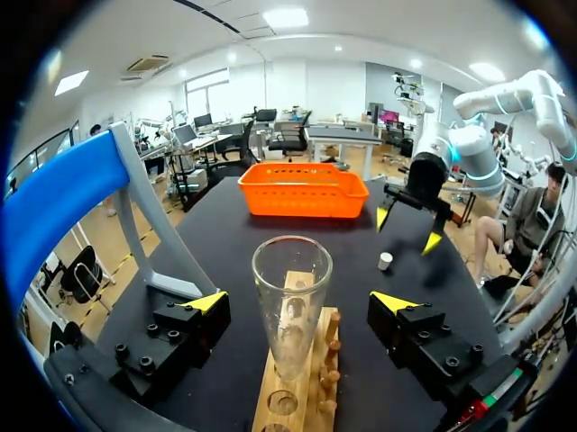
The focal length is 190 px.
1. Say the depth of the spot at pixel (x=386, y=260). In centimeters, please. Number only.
29
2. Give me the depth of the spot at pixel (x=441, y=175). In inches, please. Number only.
10
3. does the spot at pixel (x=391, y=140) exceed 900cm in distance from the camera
no
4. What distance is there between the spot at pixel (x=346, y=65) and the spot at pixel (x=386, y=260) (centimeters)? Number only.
540
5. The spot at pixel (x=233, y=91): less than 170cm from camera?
no
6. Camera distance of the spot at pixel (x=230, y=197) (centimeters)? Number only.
54
